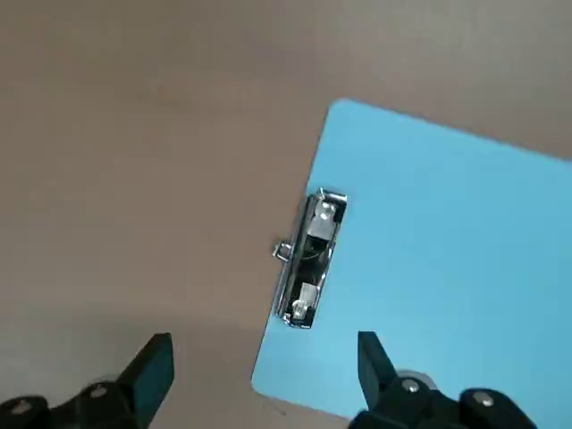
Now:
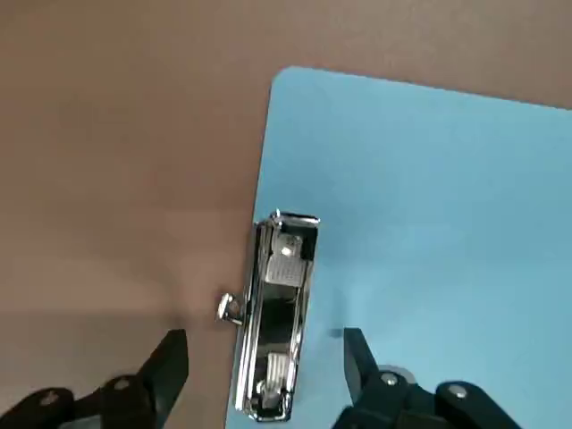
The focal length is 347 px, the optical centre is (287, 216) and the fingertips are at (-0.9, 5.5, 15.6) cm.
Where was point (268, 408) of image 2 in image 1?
[297, 319]
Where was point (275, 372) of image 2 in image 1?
[305, 296]
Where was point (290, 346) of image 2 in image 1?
[317, 279]
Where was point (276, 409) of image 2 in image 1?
[303, 321]
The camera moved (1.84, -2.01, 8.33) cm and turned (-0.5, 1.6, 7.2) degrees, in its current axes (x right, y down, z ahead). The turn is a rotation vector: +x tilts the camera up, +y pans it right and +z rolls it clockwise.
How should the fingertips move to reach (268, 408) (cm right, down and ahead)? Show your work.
Same point in image 1: (297, 319)
Lens distortion: small
Corrected for the turn = (297, 319) rotated by (0.5, -1.6, -7.2) degrees = (300, 314)
Disparity in y = 314 − 408 = -94 px
Pixels from centre = 314 − 216 = 98 px
Depth = (focal length × move down − pixels from centre × move ahead) ÷ disparity = (347 × (-2.01) − 98 × 8.33) ÷ (-94) = (-697.47 − 816.34) ÷ (-94) = -1513.81 ÷ (-94) = 16.1 cm
Right of the camera = (x − centre x) × depth ÷ focal length = (268 − 287) × 16.1 ÷ 347 = -0.9 cm
Down from the camera = (y − centre y) × depth ÷ focal length = (408 − 216) × 16.1 ÷ 347 = 8.9 cm
From the fingertips = (right, down, depth) − fingertips = (-0.9, 8.9, 16.1) − (-0.9, 5.5, 15.6) = (0.0, 3.4, 0.5) cm
If I closed now, would that point be between the fingertips? no
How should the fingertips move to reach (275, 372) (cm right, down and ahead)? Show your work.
Same point in image 1: (305, 296)
Lens distortion: small
Corrected for the turn = (305, 296) rotated by (0.5, -1.6, -7.2) degrees = (305, 290)
Disparity in y = 290 − 372 = -82 px
Pixels from centre = 290 − 216 = 74 px
Depth = (focal length × move down − pixels from centre × move ahead) ÷ disparity = (347 × (-2.01) − 74 × 8.33) ÷ (-82) = (-697.47 − 616.42) ÷ (-82) = -1313.89 ÷ (-82) = 16.0 cm
Right of the camera = (x − centre x) × depth ÷ focal length = (275 − 287) × 16.0 ÷ 347 = -0.6 cm
Down from the camera = (y − centre y) × depth ÷ focal length = (372 − 216) × 16.0 ÷ 347 = 7.2 cm
From the fingertips = (right, down, depth) − fingertips = (-0.6, 7.2, 16.0) − (-0.9, 5.5, 15.6) = (0.3, 1.7, 0.4) cm
If I closed now, would that point be between the fingertips? no
